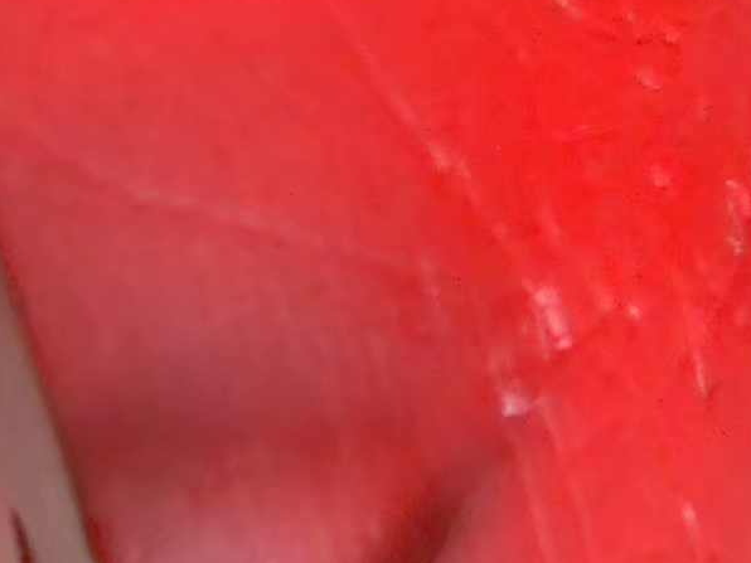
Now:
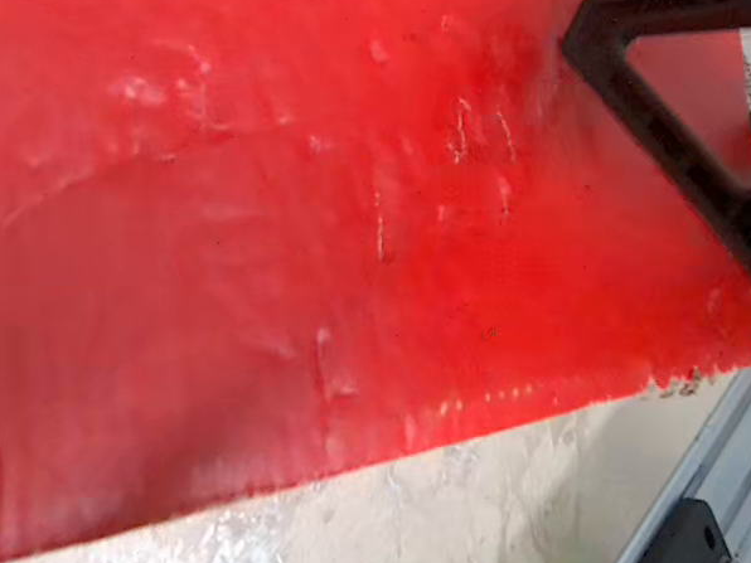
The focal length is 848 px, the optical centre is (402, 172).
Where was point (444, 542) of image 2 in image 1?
out of view
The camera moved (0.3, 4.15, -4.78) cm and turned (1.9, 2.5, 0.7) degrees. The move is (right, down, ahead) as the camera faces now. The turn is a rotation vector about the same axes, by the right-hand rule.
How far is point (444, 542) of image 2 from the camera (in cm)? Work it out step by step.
In image 1: out of view, so can't triangulate
Depth by eye ≈ 30.1 cm
